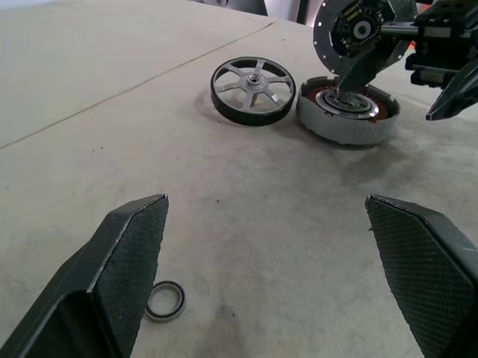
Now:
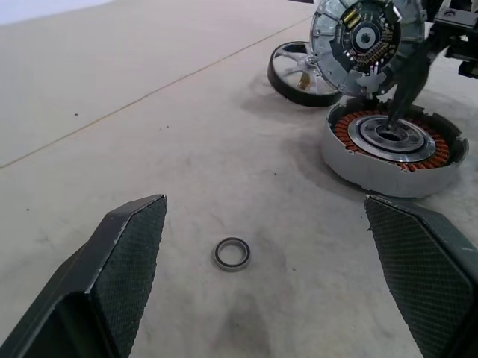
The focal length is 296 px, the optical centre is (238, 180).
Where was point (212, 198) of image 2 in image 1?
hidden
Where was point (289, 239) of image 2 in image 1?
[229, 279]
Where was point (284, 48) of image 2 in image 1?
[231, 63]
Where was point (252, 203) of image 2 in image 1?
[191, 238]
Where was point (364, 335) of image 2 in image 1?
out of view
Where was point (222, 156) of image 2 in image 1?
[160, 182]
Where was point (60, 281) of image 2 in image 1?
on the gripper
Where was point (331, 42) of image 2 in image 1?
moved
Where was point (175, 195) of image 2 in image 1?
hidden
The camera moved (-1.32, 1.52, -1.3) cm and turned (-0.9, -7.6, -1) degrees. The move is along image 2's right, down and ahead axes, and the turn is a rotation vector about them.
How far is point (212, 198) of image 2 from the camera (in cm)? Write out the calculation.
In image 1: hidden, so can't triangulate
Depth ≈ 18.4 cm
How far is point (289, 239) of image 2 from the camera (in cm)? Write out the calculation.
In image 1: (229, 279)
Lens distortion: small
Without the rotation = (229, 279) rotated by (0.9, 7.6, 1) degrees = (267, 274)
Disparity in y = 274 - 239 = 35 px
Pixels from centre = 274 - 180 = 94 px
Depth = (focal length · move down - pixels from centre · move ahead) / disparity = (296 · 1.52 - 94 · (-1.3)) / 35 = (449.92 - (-122.2)) / 35 = 572.12 / 35 = 16.3 cm
